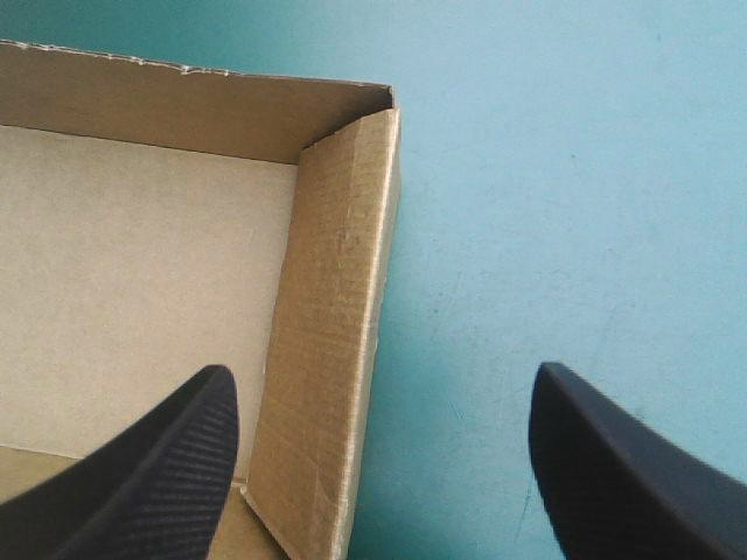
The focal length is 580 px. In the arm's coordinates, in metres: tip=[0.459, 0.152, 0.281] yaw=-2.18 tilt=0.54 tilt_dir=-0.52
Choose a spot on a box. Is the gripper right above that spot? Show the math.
Box: at (199, 215)
Spot straight below the gripper: (391, 373)
Gap right in the picture ≈ -0.109 m
Gap up in the picture ≈ 0.084 m
Picture right, in the arm's axes = (cos(yaw), sin(yaw)) = (cos(-2.18), sin(-2.18)) = (-0.572, -0.820)
Picture up, in the arm's axes = (-sin(yaw), cos(yaw)) = (0.820, -0.572)
Move = gap right · picture right + gap up · picture up = -0.109 · (-0.572, -0.820) + 0.084 · (0.820, -0.572) = (0.131, 0.041) m
Goal = tip + move = (0.459, 0.152) + (0.131, 0.041) = (0.590, 0.193) m
Length of the move = √(0.131² + 0.041²) = 0.137 m
Lined up (within 0.02 m)? 0.137 ≥ 0.02, so no
